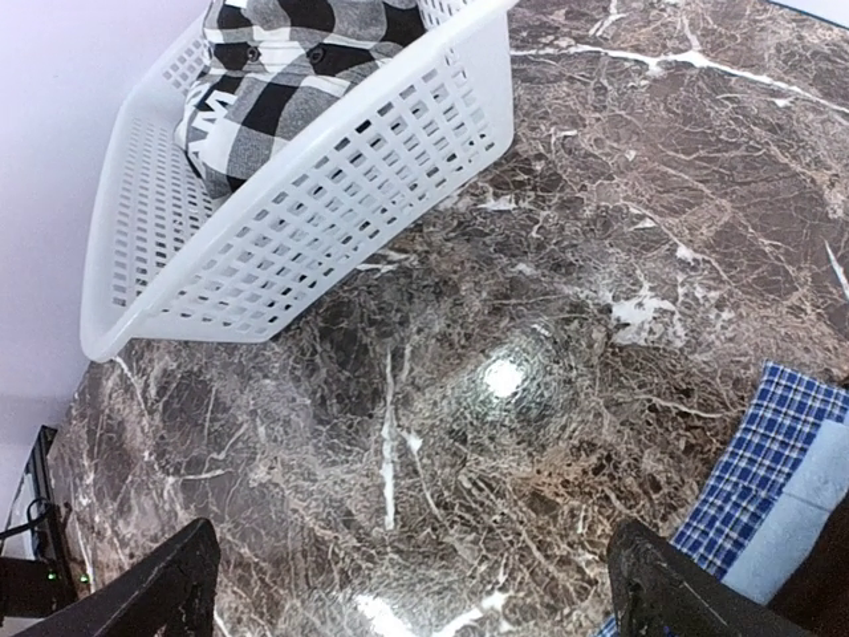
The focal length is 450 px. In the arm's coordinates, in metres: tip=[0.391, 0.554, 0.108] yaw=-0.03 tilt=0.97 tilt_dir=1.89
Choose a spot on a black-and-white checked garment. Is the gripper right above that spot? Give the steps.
Black-and-white checked garment: pixel (285, 52)
Spot straight below the gripper: (514, 533)
Error right in the image: about -0.104 m
Error up in the image: about 0.290 m
Image right, in the arm's axes = (cos(yaw), sin(yaw)) = (cos(-0.03), sin(-0.03)) = (1.000, -0.030)
Image up, in the arm's axes = (-sin(yaw), cos(yaw)) = (0.030, 1.000)
Move = error right * image right + error up * image up = -0.104 * (1.000, -0.030) + 0.290 * (0.030, 1.000) = (-0.095, 0.293) m
Goal = tip + move = (0.391, 0.554) + (-0.095, 0.293) = (0.296, 0.847) m
Distance to move = sqrt((-0.095)^2 + 0.293^2) = 0.308 m
Lined up (within 0.02 m)? 0.308 >= 0.02, so no
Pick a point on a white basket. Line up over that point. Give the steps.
White basket: pixel (305, 224)
Spot straight below the gripper: (514, 533)
Error right in the image: about -0.060 m
Error up in the image: about 0.122 m
Image right, in the arm's axes = (cos(yaw), sin(yaw)) = (cos(-0.03), sin(-0.03)) = (1.000, -0.030)
Image up, in the arm's axes = (-sin(yaw), cos(yaw)) = (0.030, 1.000)
Move = error right * image right + error up * image up = -0.060 * (1.000, -0.030) + 0.122 * (0.030, 1.000) = (-0.056, 0.124) m
Goal = tip + move = (0.391, 0.554) + (-0.056, 0.124) = (0.335, 0.678) m
Distance to move = sqrt((-0.056)^2 + 0.124^2) = 0.136 m
Lined up to begin with (within 0.02 m)? 0.136 >= 0.02, so no
